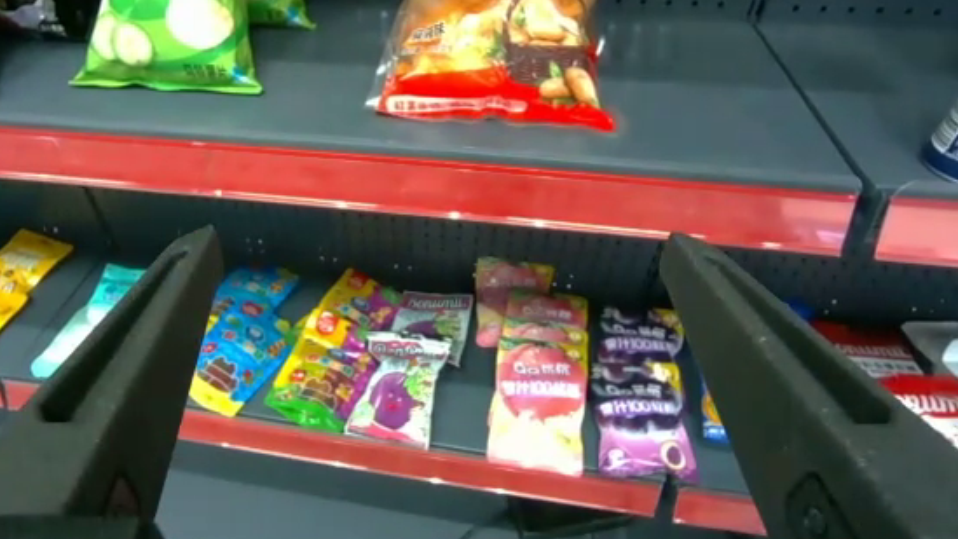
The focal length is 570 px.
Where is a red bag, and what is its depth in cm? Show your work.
Pixel: (491, 56)
Endpoints: (390, 40), (595, 40)
Span in the image = 595 − 390 = 205 px
Physical span ≈ 15.3 cm
Distance from the camera = focal length × physical span / span in the image = 570 × 15.3 / 205 = 42.5 cm
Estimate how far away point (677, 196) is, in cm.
37.4
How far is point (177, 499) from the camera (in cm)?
99.8
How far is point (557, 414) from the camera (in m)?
0.681
